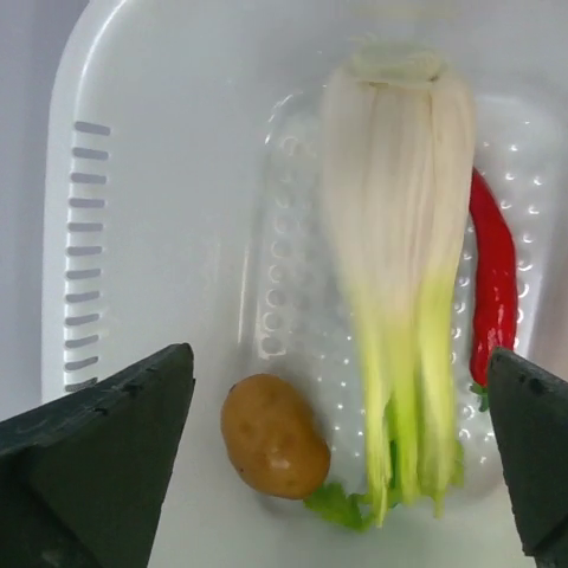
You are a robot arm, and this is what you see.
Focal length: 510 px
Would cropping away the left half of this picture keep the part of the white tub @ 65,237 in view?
No

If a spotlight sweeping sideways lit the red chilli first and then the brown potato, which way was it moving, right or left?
Left

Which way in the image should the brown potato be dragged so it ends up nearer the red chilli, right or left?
Right

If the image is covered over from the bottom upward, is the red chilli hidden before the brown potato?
No

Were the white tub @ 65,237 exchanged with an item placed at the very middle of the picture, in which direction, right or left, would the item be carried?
Left

